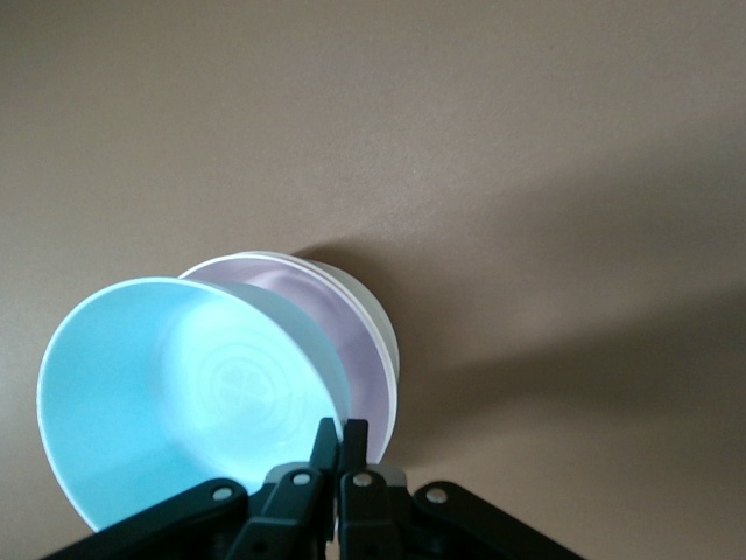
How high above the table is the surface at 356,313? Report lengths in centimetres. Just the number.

1.8

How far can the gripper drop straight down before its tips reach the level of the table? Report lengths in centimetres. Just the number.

7.6

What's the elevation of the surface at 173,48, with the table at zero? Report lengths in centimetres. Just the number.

0.0

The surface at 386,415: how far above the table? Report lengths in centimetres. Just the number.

2.8

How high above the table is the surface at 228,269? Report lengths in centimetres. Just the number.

2.4

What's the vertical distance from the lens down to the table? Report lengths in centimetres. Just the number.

21.6

